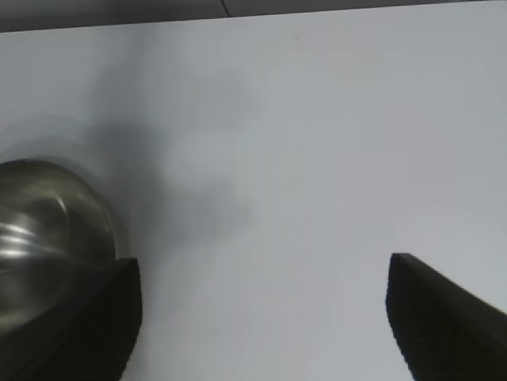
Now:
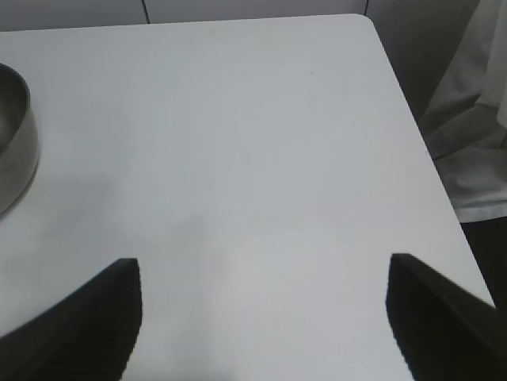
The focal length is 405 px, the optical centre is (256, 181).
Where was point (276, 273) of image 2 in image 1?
out of view
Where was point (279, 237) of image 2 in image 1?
[349, 350]
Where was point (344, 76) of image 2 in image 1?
[440, 145]
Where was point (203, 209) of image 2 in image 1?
[284, 308]
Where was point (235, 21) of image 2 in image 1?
[328, 57]
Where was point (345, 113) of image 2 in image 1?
[434, 200]
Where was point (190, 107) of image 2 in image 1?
[276, 182]
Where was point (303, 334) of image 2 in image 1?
out of view
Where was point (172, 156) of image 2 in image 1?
[258, 243]
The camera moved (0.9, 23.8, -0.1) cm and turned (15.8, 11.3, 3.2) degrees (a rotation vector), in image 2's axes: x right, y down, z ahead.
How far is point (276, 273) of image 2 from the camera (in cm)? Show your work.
In image 1: out of view, so can't triangulate
Depth ~ 36.3 cm
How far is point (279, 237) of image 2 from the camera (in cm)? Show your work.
In image 1: (349, 350)
Lens distortion: small
Without the rotation = (349, 350) rotated by (-15.8, -11.3, -3.2) degrees = (290, 490)
Disparity in y = 490 - 237 = 253 px
Pixels from centre = 490 - 181 = 309 px
Depth = (focal length * move down - pixels from centre * move ahead) / disparity = (405 * 23.8 - 309 * (-0.1)) / 253 = (9639 - (-30.9)) / 253 = 9669.9 / 253 = 38.2 cm
